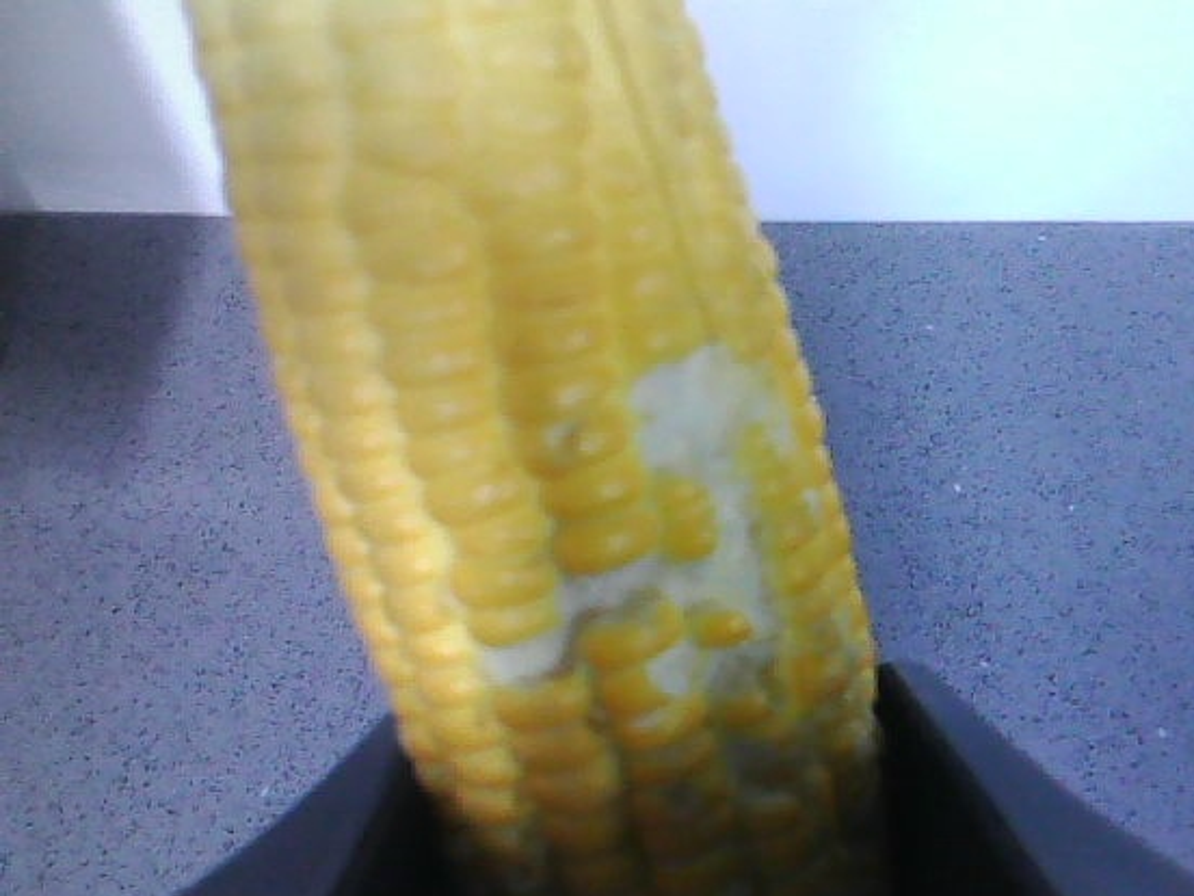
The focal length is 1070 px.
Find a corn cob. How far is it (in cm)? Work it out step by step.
Position in the image: (554, 420)
Opposite edges: (340, 571), (823, 437)
Size in the image = sqrt((823 - 340)^2 + (571 - 437)^2) = 501 px
Actual size ≈ 4.3 cm
Distance from the camera = focal length * actual size / size in the image = 1070 * 4.3 / 501 = 9.2 cm
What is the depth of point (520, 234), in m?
0.080
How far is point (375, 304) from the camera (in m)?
0.081
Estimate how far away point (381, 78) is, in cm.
7.7
